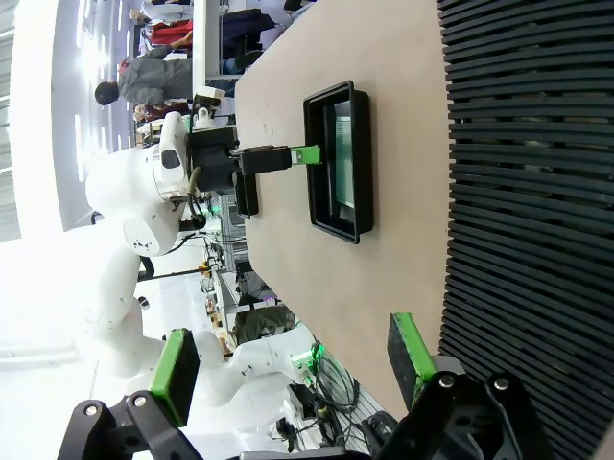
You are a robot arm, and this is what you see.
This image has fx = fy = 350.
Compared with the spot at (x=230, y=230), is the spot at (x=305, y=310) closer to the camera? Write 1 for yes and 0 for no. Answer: 1
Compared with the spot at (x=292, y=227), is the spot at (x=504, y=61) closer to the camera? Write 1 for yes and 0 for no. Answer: 1
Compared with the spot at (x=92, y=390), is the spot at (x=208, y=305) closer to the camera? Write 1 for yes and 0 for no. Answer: 1
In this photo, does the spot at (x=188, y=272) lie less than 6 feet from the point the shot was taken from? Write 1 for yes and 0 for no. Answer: 0
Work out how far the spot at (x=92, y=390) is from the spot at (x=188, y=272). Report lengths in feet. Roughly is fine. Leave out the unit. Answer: 7
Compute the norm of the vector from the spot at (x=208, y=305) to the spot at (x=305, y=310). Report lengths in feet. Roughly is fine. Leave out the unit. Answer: 7
